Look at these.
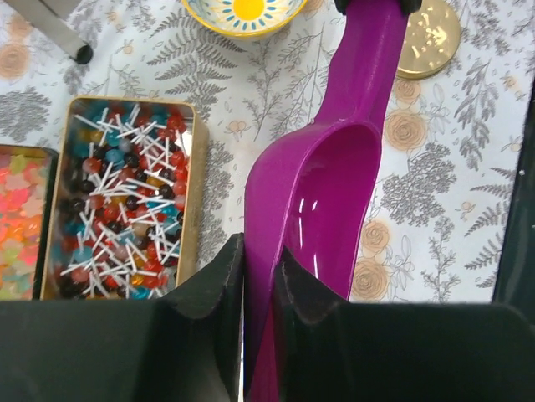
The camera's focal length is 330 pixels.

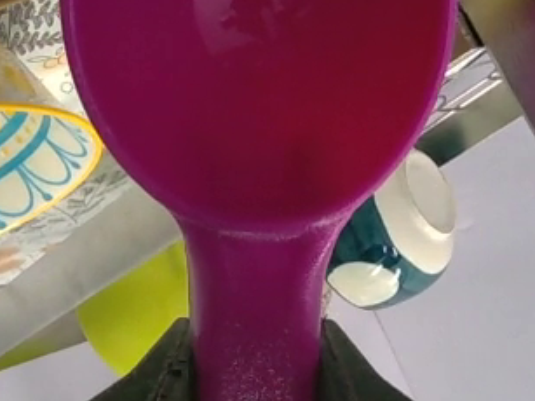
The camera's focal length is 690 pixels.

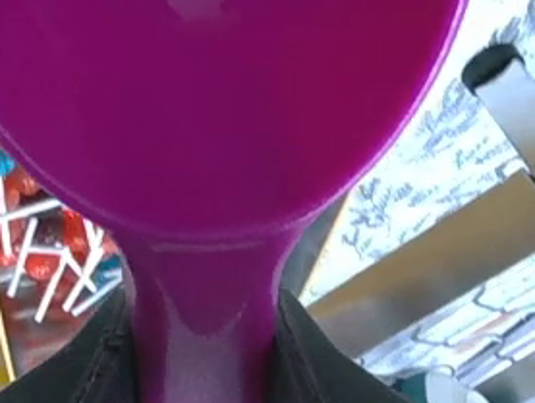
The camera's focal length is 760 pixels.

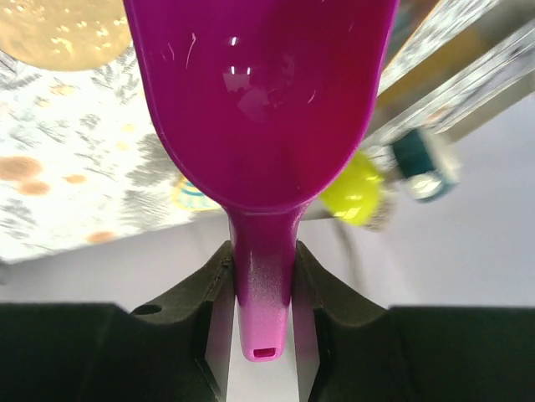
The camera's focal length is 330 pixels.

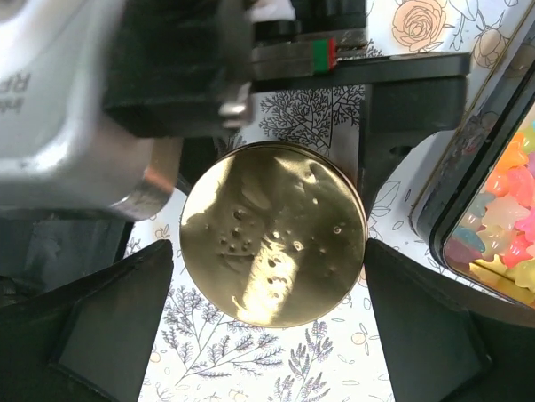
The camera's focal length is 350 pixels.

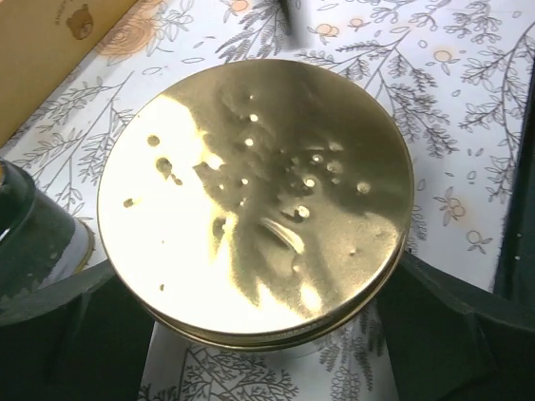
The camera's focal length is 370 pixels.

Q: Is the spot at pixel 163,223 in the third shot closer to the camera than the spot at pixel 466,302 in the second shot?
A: yes
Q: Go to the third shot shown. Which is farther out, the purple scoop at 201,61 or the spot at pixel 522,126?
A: the spot at pixel 522,126
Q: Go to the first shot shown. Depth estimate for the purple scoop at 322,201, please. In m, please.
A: 0.159 m
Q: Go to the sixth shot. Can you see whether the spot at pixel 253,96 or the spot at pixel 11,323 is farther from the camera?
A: the spot at pixel 253,96
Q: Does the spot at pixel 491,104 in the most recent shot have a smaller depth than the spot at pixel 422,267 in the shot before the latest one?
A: no
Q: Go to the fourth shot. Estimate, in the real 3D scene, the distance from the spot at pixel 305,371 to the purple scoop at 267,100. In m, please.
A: 0.070 m
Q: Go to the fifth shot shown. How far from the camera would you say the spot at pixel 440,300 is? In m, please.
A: 0.084 m
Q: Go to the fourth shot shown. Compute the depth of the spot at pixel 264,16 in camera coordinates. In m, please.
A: 0.073 m
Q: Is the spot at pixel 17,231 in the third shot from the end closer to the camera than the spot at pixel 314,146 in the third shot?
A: no
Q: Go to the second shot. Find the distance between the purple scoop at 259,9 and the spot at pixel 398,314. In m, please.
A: 0.641 m
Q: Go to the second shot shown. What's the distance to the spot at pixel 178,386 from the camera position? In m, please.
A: 0.090 m
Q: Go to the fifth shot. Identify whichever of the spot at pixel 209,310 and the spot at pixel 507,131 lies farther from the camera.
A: the spot at pixel 209,310
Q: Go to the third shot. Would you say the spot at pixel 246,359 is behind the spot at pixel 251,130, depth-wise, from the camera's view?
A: yes
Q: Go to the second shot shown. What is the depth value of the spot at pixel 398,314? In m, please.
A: 0.700 m
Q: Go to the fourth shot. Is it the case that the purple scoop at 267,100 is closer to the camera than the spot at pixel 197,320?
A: no
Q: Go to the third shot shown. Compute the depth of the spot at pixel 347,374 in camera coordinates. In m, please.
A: 0.098 m
